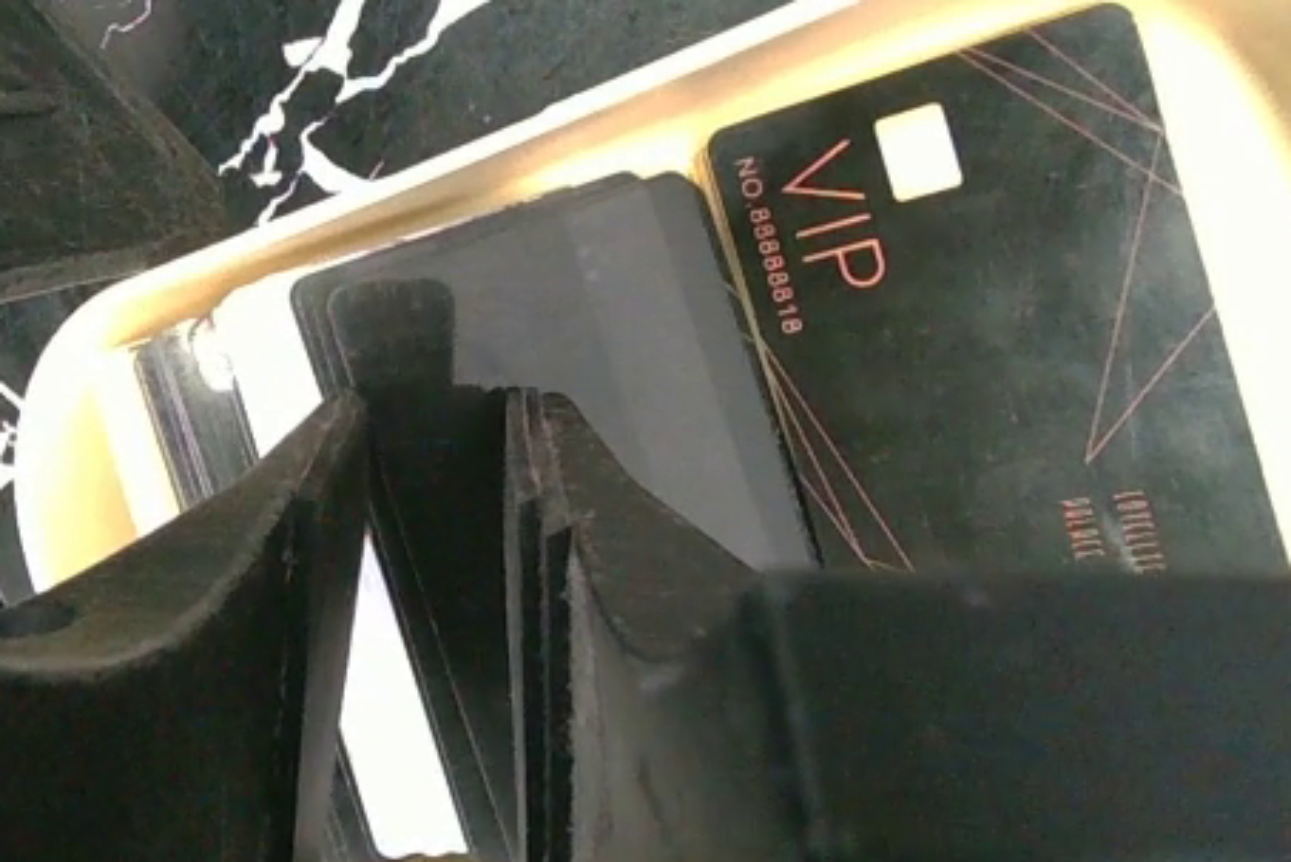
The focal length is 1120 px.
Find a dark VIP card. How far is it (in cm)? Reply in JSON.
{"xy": [965, 243], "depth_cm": 14.4}
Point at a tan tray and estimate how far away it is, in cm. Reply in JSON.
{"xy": [1275, 44], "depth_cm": 13.2}
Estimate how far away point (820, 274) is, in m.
0.150
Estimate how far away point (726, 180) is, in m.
0.153
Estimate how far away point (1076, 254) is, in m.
0.140
